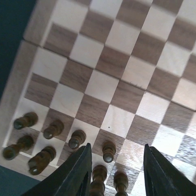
From the end effector fingertips to the board at (121, 78) it is 98 mm.
